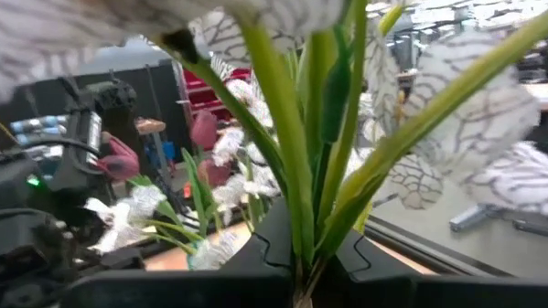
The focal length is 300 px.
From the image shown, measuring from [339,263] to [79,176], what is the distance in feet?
1.302

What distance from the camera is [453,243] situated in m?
1.865

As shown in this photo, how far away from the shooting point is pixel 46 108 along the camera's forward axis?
320.1 cm

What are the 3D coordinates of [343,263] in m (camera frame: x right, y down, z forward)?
(0.015, 0.023, 0.062)

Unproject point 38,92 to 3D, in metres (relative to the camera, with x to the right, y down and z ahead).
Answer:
(-2.584, -0.673, 3.191)

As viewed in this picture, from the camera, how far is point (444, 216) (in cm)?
220.4

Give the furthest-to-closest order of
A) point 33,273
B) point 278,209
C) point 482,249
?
point 482,249 → point 33,273 → point 278,209

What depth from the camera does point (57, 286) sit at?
256 millimetres

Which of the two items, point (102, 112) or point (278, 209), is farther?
point (102, 112)

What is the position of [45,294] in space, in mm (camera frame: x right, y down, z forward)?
(-198, 122, 250)

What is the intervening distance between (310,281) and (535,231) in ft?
8.020

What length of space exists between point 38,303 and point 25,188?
0.107 m

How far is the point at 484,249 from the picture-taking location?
5.808 feet

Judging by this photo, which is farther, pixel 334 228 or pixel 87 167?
pixel 87 167

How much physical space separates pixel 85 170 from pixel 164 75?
11.092 ft

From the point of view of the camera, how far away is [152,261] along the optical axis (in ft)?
2.149

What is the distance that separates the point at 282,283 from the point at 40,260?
301 mm

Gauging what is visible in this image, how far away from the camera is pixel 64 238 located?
0.274m

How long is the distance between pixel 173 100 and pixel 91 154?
10.943ft

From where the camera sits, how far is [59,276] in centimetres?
26.0

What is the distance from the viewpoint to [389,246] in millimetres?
571

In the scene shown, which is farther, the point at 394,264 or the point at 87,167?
the point at 87,167

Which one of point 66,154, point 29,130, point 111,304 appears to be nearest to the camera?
point 111,304
